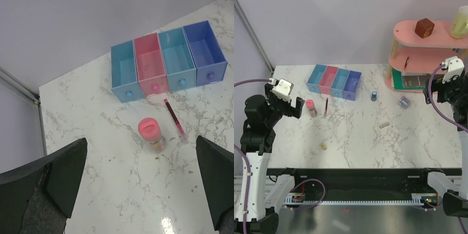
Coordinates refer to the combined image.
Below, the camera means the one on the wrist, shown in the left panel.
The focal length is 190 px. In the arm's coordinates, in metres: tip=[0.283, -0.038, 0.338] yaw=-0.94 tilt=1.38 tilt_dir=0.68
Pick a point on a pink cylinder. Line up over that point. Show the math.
Pink cylinder: at (151, 132)
Where the gripper would land: (179, 193)
Offset right in the image ~ -0.032 m
Offset up in the image ~ 0.097 m
Image right, in the arm's axes = (cos(yaw), sin(yaw)) = (cos(-0.94), sin(-0.94)) = (0.590, -0.808)
Image up, in the arm's axes = (-sin(yaw), cos(yaw)) = (0.808, 0.590)
Move = offset right * image right + offset up * image up = -0.032 * (0.590, -0.808) + 0.097 * (0.808, 0.590) = (0.059, 0.083) m
Target = tip + move = (0.283, -0.038) + (0.059, 0.083) = (0.342, 0.045) m
Distance to move = sqrt(0.059**2 + 0.083**2) = 0.102 m
Lined up before moving (within 0.02 m)? 0.102 >= 0.02, so no
